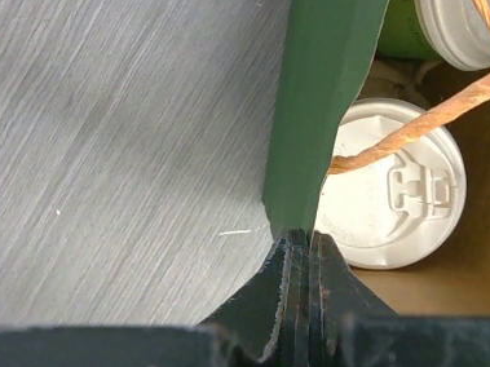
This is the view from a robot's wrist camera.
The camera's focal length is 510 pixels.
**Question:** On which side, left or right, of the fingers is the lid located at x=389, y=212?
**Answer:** right

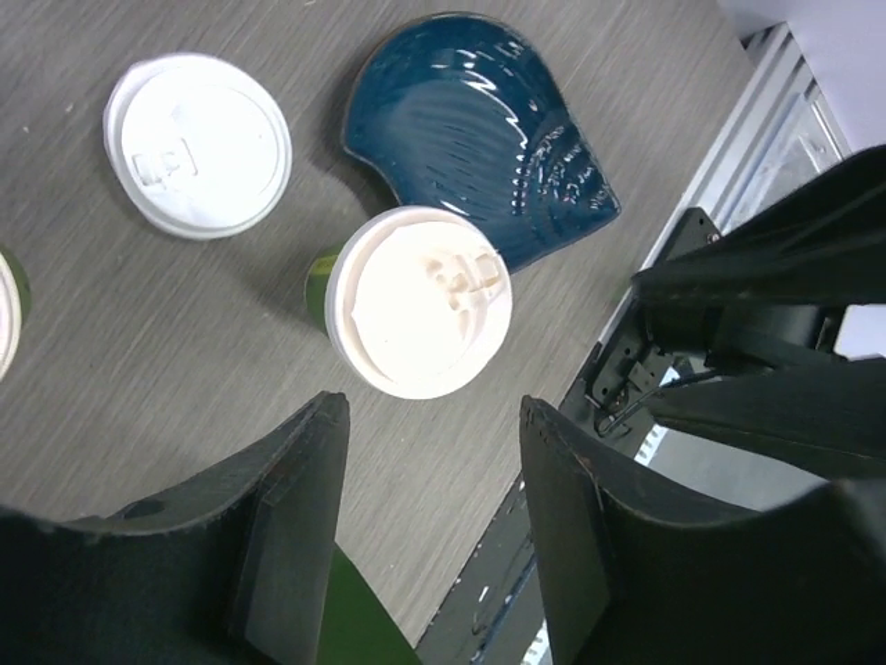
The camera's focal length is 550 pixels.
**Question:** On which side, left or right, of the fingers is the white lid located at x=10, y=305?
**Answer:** left

